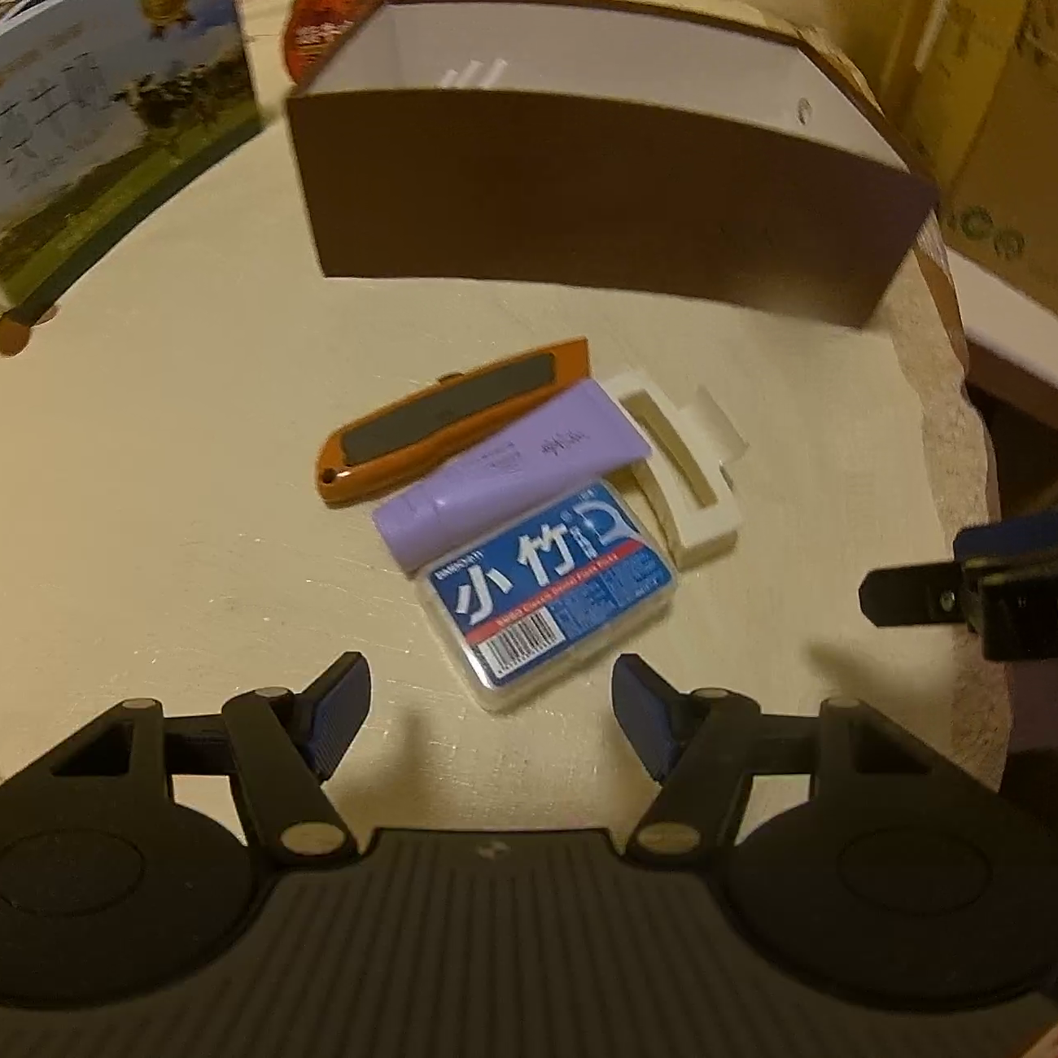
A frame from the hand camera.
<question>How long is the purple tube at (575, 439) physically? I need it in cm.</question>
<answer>around 11.1 centimetres</answer>
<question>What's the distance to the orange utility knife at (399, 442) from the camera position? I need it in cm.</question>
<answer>around 25.1 centimetres</answer>
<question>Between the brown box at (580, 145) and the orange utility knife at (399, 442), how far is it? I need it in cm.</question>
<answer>around 16.2 centimetres</answer>
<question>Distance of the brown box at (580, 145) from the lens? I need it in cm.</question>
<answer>around 24.2 centimetres</answer>
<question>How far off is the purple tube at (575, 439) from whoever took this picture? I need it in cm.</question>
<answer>around 23.9 centimetres</answer>
